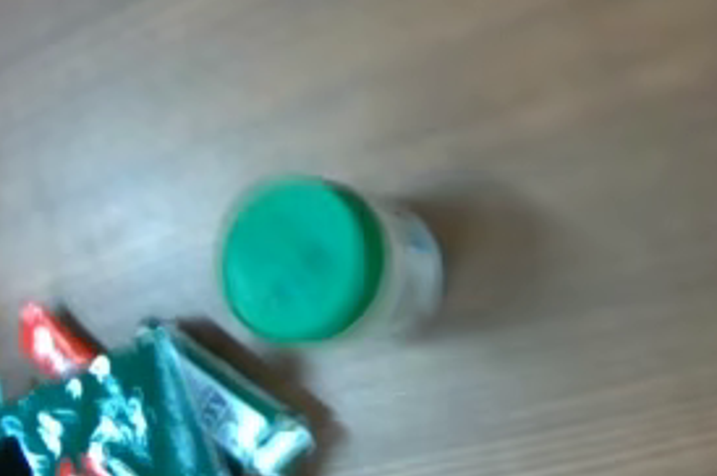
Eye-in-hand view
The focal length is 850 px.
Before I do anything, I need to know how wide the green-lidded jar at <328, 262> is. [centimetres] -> 5.9cm
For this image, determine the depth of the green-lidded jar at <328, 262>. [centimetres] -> 31.9cm
